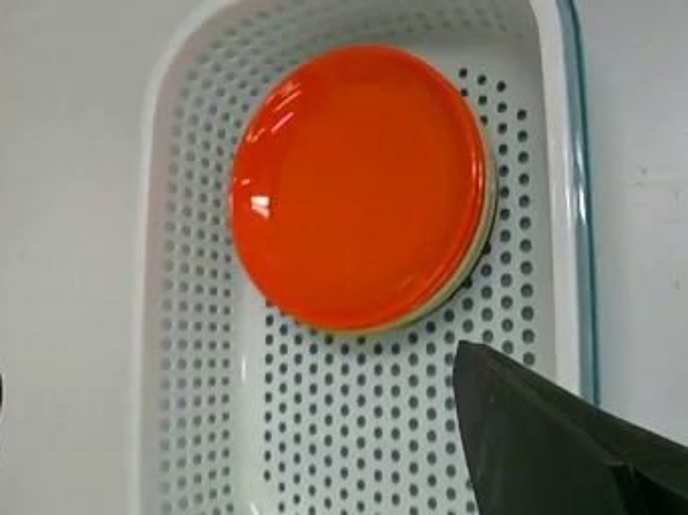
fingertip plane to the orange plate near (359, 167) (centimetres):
23.8
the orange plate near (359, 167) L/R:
right
